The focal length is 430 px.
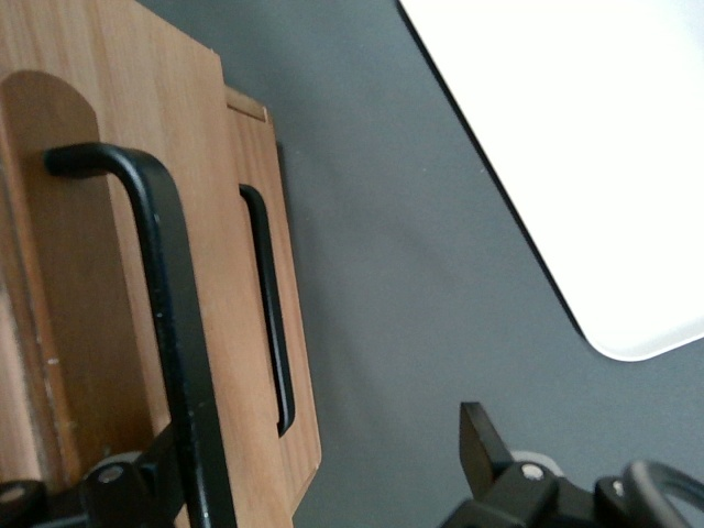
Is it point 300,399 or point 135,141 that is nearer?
point 135,141

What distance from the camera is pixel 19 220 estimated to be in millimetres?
113

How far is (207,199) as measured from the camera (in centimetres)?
19.9

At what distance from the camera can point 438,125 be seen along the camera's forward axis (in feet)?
1.152

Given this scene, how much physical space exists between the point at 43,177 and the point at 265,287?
0.483ft

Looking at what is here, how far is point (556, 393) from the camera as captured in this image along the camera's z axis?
1.183 feet

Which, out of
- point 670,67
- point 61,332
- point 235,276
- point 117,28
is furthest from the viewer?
point 670,67

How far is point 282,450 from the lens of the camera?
1.068ft

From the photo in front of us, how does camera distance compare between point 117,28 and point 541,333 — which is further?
point 541,333

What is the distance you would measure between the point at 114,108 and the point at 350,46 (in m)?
0.258

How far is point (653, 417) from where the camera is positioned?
0.344 m

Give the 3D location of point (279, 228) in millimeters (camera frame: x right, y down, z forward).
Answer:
(-66, -31, 362)

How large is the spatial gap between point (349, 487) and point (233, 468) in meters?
0.279

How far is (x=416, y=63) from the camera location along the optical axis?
0.347 metres

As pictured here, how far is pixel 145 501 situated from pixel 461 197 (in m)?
0.318

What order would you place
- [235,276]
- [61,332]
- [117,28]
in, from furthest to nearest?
[235,276] → [117,28] → [61,332]

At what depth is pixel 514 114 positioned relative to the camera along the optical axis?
0.333m

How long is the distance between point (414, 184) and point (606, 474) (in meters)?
0.299

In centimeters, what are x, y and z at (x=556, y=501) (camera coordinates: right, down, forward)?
(4.2, 5.0, 8.9)

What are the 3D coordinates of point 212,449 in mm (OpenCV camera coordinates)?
(-41, 52, 119)

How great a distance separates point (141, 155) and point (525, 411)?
364mm

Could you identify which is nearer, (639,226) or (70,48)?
(70,48)

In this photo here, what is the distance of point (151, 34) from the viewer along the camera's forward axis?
175mm
